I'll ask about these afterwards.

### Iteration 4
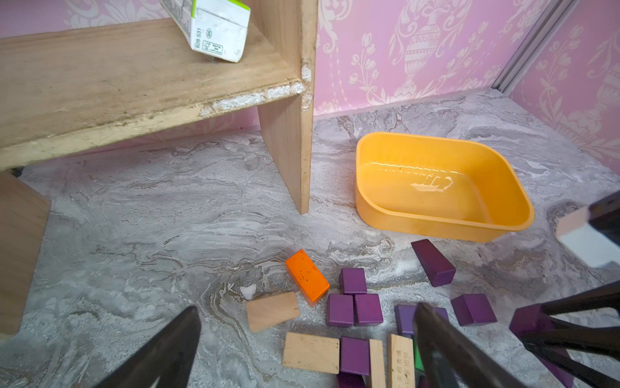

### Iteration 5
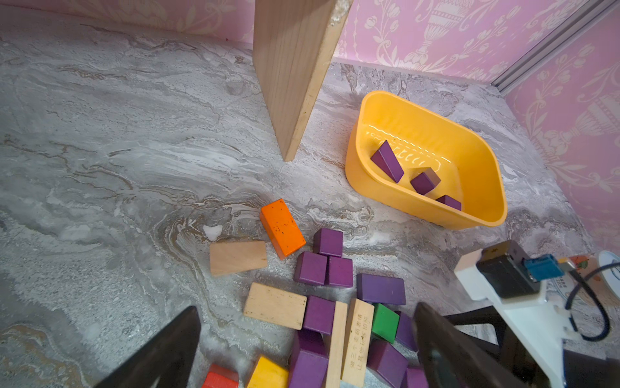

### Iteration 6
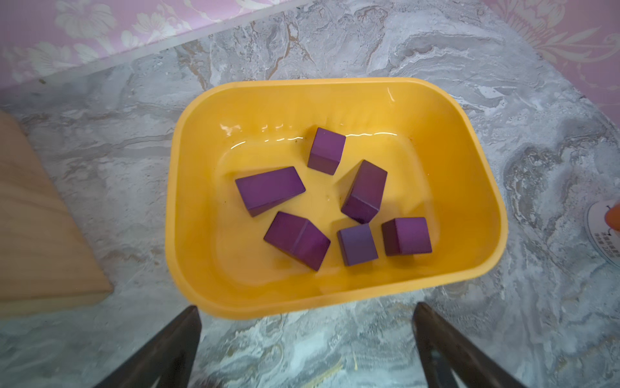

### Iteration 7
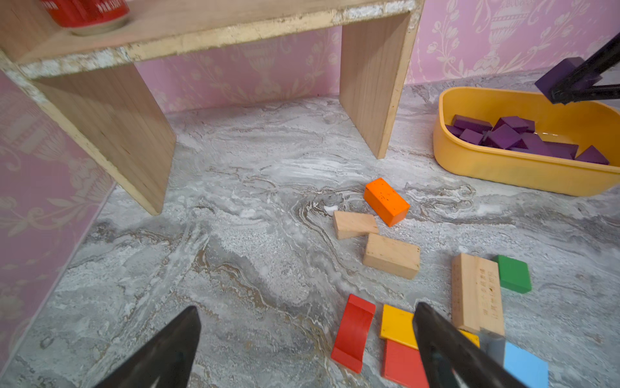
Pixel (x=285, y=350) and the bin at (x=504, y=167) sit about 36.4 centimetres from each other.
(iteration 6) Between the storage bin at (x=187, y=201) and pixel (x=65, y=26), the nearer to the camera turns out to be the storage bin at (x=187, y=201).
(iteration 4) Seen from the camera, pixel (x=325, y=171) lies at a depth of 41.9 centimetres.
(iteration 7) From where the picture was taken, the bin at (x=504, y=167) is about 30.7 centimetres away.
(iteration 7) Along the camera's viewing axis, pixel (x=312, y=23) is 21.6 centimetres out.
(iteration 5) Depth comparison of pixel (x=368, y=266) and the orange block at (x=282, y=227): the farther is pixel (x=368, y=266).
